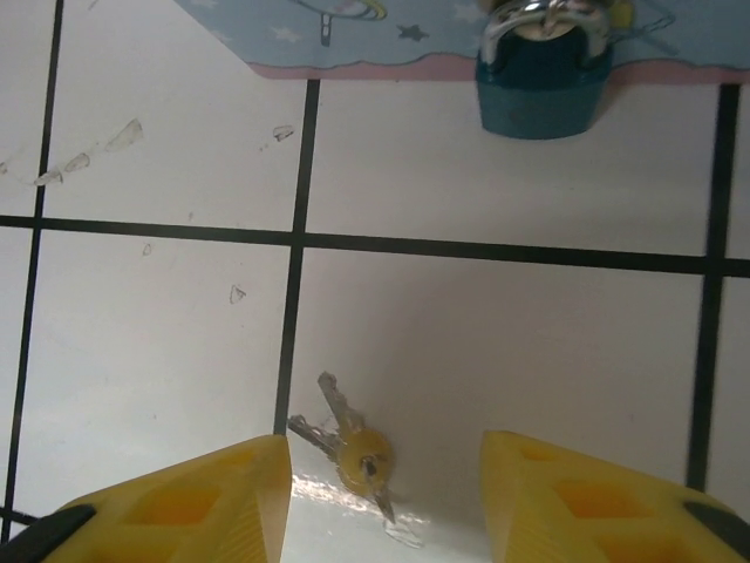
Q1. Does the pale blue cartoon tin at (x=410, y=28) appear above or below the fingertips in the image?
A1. above

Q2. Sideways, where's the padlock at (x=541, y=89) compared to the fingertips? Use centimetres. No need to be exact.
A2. right by 3 cm

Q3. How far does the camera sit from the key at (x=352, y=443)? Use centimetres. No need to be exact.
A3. 12 cm

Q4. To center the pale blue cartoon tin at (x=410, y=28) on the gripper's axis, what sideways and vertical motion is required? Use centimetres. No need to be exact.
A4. right by 1 cm; up by 8 cm

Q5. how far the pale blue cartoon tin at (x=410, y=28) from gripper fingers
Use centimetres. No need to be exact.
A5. 9 cm

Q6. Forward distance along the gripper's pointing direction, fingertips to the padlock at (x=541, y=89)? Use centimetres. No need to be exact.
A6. 3 cm

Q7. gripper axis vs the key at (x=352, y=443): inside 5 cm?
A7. yes

